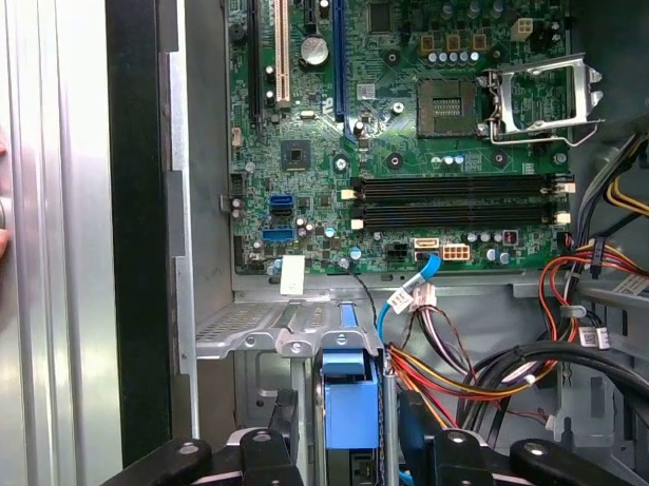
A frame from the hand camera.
Relative to the camera, the disk at (345, 392) sits at a depth of 6 inches.
The distance between the camera and pixel (167, 167) comes out to 6 inches.
distance from the disk at (345, 392) to the motherboard at (408, 125) is roughly 8 inches
The scene depth at the motherboard at (408, 125) is 12 inches.
Depth-wise, of pixel (315, 138) and pixel (290, 273), the nearer is pixel (290, 273).
